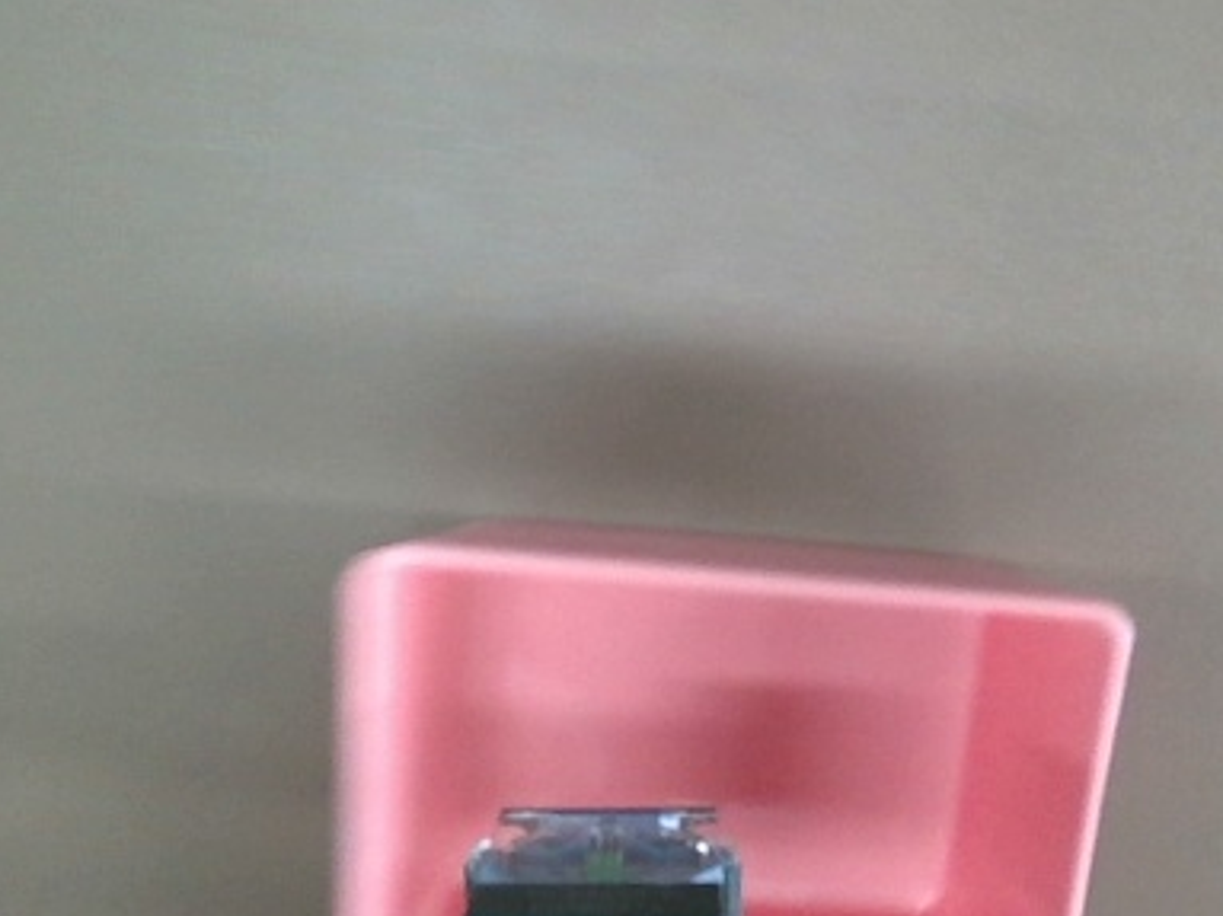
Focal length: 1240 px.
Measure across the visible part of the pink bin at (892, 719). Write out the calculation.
True size ~ 15.1 cm
Edges: (344, 753), (1091, 855)
Size in pixels = sqrt((1091 - 344)**2 + (855 - 753)**2) = 754 px
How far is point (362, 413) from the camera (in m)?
0.289
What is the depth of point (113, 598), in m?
0.296
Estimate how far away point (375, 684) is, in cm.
22.5
